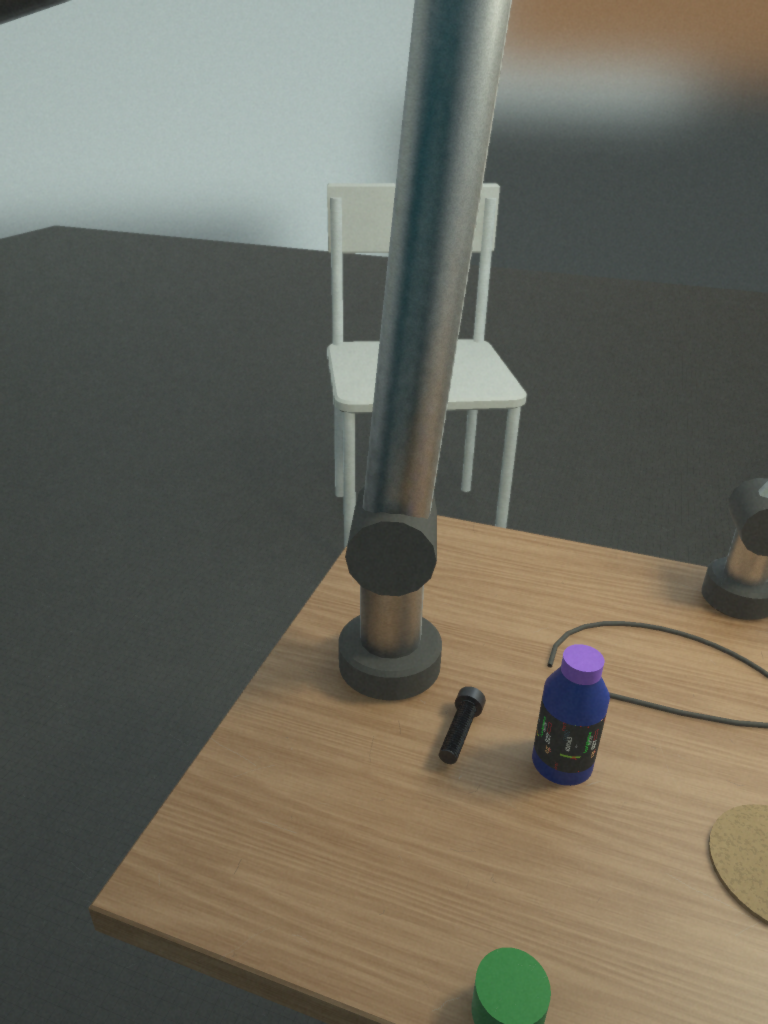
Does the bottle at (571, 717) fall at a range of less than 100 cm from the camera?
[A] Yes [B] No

[A]

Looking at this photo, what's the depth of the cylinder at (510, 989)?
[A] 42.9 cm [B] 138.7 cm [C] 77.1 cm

[A]

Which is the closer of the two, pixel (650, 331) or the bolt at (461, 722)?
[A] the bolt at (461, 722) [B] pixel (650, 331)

[A]

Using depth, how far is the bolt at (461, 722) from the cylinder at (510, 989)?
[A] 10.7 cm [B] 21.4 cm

[B]

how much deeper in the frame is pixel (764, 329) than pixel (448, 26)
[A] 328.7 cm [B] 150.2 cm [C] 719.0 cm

[A]

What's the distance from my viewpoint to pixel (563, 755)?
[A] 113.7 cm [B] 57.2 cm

[B]

